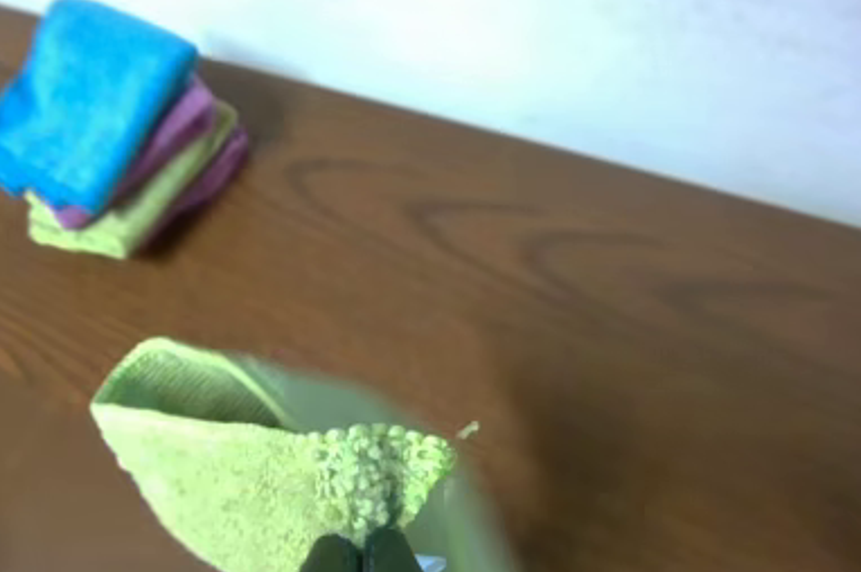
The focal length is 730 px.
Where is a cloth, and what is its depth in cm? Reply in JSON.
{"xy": [102, 75], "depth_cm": 53.1}
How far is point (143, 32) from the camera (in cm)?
53.3
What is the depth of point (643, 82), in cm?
53.0
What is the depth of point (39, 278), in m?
0.58
